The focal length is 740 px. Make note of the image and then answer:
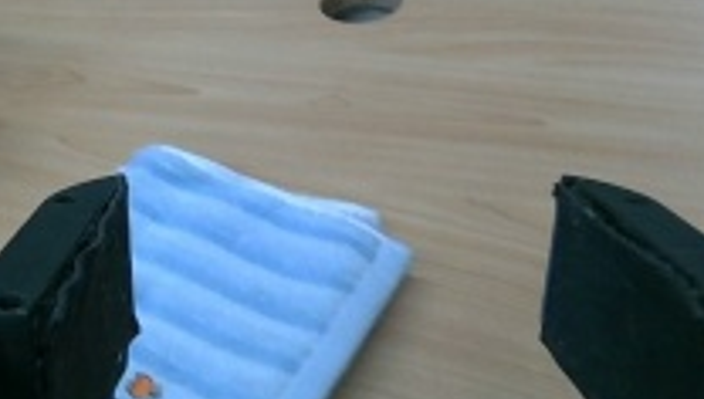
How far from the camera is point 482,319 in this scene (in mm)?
269

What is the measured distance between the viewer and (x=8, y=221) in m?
0.32

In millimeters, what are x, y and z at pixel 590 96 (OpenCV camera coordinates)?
(111, -49, 356)

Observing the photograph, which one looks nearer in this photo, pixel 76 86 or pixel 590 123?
pixel 590 123

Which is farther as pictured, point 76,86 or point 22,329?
point 76,86

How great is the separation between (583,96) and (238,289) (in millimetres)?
193

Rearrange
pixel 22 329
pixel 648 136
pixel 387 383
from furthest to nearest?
pixel 648 136 > pixel 387 383 > pixel 22 329

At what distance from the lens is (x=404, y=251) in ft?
0.90

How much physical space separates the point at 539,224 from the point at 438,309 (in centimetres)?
5.9

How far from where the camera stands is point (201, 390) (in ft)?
0.77

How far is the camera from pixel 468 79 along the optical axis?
1.224 feet

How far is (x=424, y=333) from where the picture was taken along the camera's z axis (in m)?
0.27

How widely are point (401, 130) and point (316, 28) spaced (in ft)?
0.35

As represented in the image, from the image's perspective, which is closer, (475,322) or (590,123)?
(475,322)

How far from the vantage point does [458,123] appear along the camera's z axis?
0.35m

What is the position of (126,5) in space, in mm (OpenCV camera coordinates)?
(-145, -126, 458)

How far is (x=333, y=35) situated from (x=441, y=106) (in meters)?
0.09

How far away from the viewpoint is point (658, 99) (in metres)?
0.35

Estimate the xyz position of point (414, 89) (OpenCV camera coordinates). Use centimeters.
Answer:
(3.0, -5.5, 37.0)

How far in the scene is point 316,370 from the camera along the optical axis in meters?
0.23

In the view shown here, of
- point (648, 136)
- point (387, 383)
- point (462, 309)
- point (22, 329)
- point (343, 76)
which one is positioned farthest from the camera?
point (343, 76)

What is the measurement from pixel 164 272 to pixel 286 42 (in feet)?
0.61

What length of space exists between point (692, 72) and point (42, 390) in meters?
0.36
